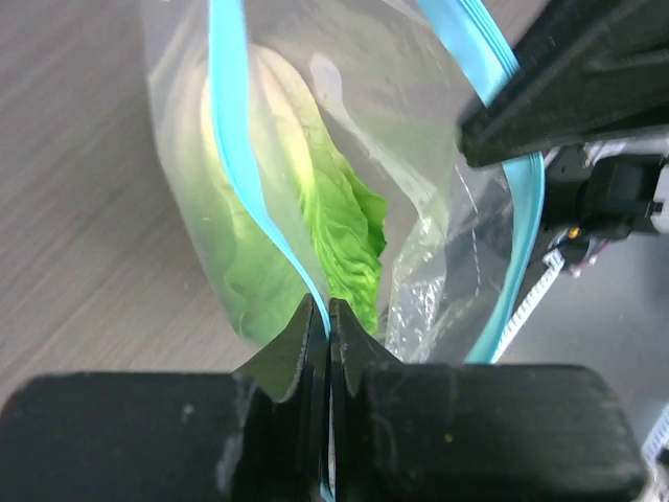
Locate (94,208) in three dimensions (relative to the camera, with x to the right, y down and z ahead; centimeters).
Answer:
(-20.5, -3.8, 34.6)

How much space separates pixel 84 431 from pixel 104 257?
0.37 m

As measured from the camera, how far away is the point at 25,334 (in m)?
0.33

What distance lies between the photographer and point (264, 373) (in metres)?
0.08

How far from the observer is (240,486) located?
37 millimetres

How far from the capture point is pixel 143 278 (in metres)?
0.36

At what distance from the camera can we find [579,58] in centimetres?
10.2

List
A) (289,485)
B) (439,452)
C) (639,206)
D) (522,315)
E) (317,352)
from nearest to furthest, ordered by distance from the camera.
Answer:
(439,452) < (289,485) < (317,352) < (639,206) < (522,315)

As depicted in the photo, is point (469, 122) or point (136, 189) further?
point (136, 189)

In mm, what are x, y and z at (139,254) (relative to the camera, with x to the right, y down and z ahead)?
(-173, 1, 361)

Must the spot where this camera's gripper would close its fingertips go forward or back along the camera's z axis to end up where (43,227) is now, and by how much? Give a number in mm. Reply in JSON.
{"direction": "forward", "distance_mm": 184}

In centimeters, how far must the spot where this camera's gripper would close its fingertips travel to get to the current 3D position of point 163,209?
27.1

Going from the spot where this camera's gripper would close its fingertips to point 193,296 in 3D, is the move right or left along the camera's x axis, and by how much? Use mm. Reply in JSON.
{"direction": "left", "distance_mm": 128}

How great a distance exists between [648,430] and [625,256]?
28.4cm

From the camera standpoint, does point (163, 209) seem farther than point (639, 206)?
No

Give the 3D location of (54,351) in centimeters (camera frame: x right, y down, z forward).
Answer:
(-23.5, 8.3, 34.0)

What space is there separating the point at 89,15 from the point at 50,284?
0.744ft

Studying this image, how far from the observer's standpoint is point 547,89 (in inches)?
4.24

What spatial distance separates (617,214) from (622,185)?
0.03m

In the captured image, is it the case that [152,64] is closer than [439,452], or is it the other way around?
[439,452]

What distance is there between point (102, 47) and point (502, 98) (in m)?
0.36

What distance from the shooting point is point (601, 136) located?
123mm

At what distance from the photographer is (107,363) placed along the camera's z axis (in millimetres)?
355

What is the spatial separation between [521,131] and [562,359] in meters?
0.55

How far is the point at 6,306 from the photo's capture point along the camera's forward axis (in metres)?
0.33

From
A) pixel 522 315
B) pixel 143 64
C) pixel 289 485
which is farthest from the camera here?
pixel 522 315

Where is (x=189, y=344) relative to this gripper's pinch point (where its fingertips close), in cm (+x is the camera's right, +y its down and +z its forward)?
(-13.2, 6.7, 23.1)
